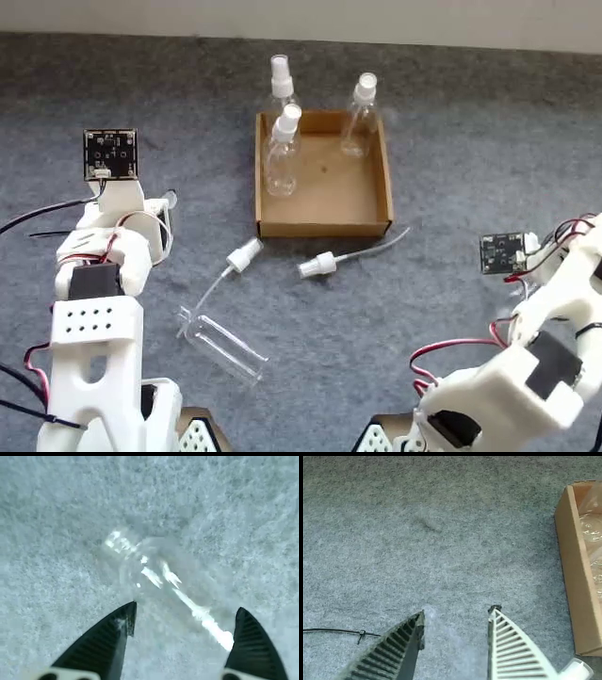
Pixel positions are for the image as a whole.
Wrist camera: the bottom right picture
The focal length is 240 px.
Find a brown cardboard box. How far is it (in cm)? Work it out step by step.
Location: (579, 573)
Opposite edges: (572, 484), (584, 655)
Span in pixels = sqrt((584 - 572)**2 + (655 - 484)**2) = 171 px
Physical span ~ 15.3 cm
Distance = focal length * physical span / span in pixels = 240 * 15.3 / 171 = 21.5 cm
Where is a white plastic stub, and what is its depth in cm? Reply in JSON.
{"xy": [579, 672], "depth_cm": 18.5}
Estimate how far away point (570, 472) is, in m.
0.282
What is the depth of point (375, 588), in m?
0.248
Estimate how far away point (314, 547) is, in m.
0.278
